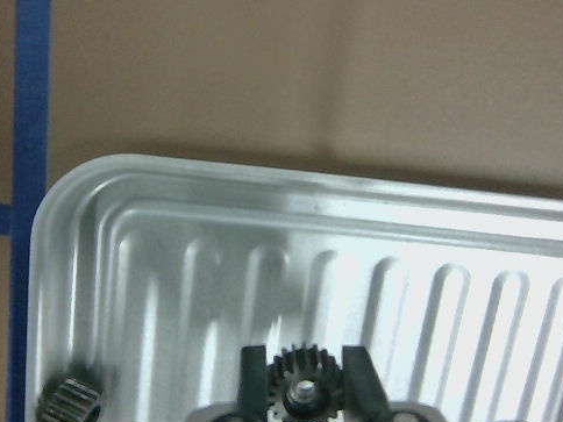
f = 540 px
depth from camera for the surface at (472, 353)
The depth is 18.9 cm.
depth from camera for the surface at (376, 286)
The depth is 17.8 cm.
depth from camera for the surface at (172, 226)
The depth is 16.6 cm.
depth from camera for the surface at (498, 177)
The depth is 17.3 cm.
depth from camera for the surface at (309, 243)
The depth is 17.2 cm.
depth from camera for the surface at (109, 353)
The depth is 17.7 cm.
